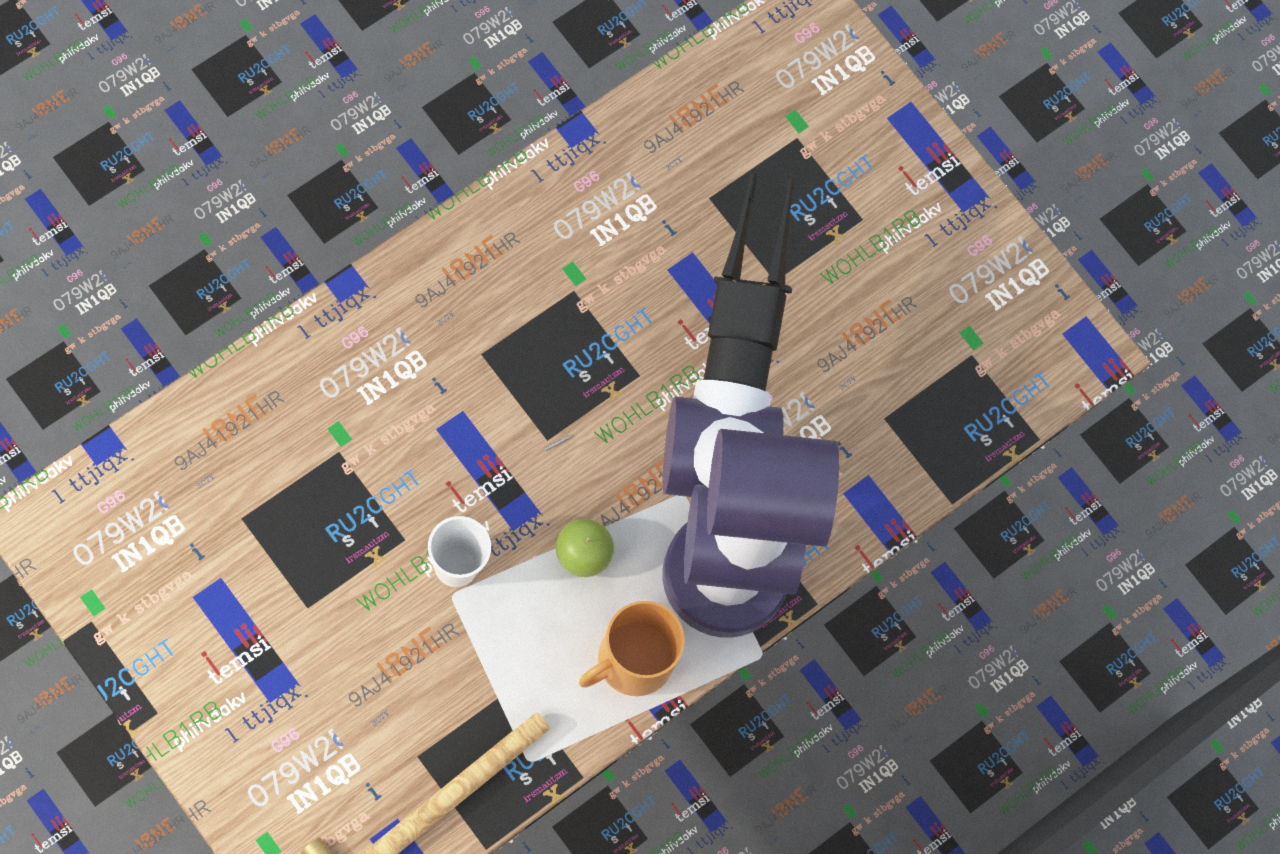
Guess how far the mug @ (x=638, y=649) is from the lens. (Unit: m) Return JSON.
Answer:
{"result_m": 3.19}
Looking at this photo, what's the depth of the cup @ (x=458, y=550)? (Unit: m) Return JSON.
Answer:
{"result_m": 3.21}
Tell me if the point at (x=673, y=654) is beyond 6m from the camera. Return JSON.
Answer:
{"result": false}
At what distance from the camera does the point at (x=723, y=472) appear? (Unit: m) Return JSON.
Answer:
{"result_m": 2.83}
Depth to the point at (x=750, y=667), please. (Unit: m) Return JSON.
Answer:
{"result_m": 3.97}
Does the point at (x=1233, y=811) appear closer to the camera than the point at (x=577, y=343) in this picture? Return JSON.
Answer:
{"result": false}
